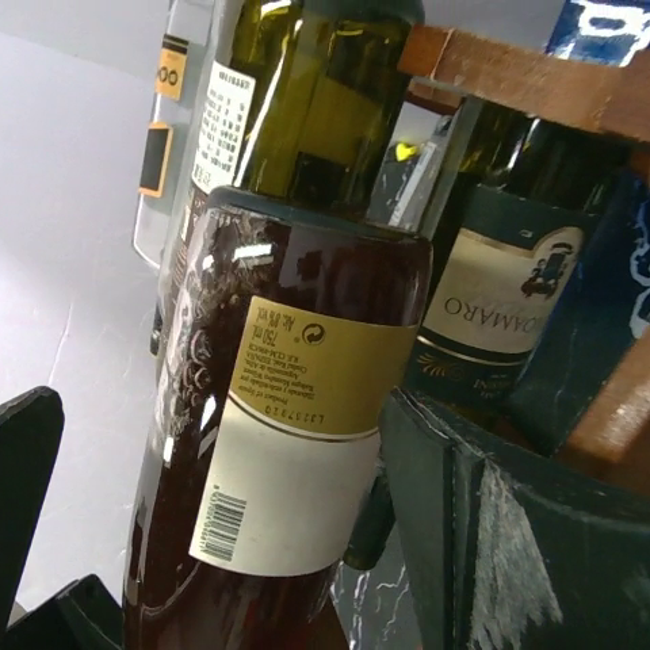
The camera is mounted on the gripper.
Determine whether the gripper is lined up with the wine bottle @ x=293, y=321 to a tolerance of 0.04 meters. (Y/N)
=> Y
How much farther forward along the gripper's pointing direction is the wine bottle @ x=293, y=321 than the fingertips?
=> Something like 0.009 meters.
